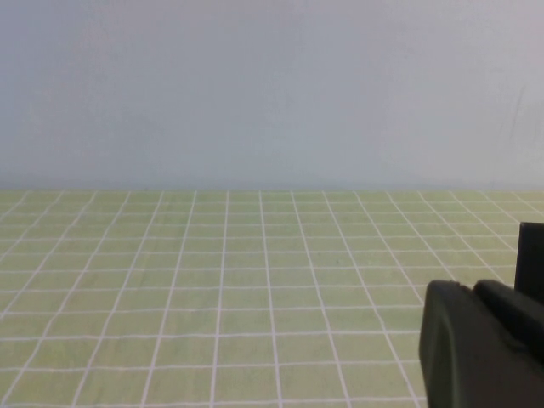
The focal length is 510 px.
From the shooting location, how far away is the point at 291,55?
0.714 metres

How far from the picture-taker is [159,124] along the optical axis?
751mm

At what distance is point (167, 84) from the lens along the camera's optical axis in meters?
0.725

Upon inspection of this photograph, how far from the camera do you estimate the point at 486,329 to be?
78 millimetres

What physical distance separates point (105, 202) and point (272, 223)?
0.260 m

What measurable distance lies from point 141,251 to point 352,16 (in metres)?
0.416

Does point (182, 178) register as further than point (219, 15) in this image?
Yes

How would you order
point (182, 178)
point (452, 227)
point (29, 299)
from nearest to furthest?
point (29, 299) → point (452, 227) → point (182, 178)

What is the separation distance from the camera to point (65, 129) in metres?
0.749

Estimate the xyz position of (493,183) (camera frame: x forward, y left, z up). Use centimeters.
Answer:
(81.1, -35.3, 4.5)

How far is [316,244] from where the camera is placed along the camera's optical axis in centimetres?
62.7

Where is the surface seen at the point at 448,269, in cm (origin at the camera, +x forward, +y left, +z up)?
(56.2, -19.6, -6.4)

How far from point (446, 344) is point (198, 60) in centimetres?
67.3

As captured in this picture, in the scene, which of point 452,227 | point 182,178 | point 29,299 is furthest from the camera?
point 182,178

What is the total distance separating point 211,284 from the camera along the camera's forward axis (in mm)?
536

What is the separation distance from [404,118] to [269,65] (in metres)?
0.213

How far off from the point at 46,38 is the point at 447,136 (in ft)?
1.913

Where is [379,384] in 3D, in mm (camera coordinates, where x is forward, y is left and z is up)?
(395, -85, -133)

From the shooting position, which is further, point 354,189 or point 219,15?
point 354,189

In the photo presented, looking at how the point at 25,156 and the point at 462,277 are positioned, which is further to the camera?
the point at 25,156

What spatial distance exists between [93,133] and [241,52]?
0.246 metres

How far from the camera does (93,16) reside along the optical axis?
2.237ft

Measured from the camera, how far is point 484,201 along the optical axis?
0.762 meters
